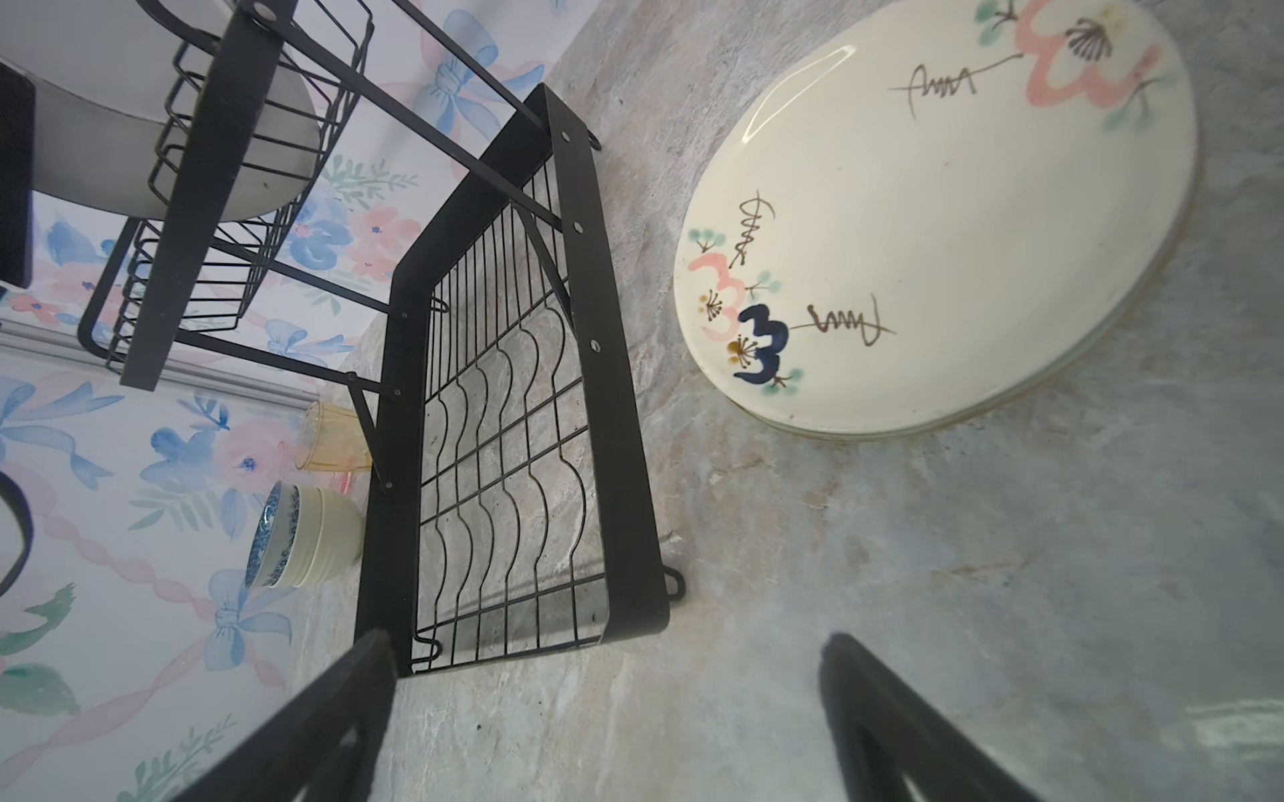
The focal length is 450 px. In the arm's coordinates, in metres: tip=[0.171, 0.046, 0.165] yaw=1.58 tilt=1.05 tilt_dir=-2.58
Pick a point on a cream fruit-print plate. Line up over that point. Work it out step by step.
Cream fruit-print plate: at (943, 193)
Going straight down, the gripper lands at: (839, 615)
Error right in the image ≈ 0.078 m
Error up in the image ≈ 0.162 m
Image right, in the arm's axes = (cos(yaw), sin(yaw)) = (cos(1.58), sin(1.58)) = (-0.009, 1.000)
Image up, in the arm's axes = (-sin(yaw), cos(yaw)) = (-1.000, -0.009)
Move = error right × image right + error up × image up = 0.078 × (-0.009, 1.000) + 0.162 × (-1.000, -0.009) = (-0.163, 0.077) m
New position = tip + move = (0.171, 0.046) + (-0.163, 0.077) = (0.008, 0.123) m
Distance to move = √((-0.163)² + 0.077²) = 0.180 m
Lined up already (within 0.02 m)? 0.180 ≥ 0.02, so no
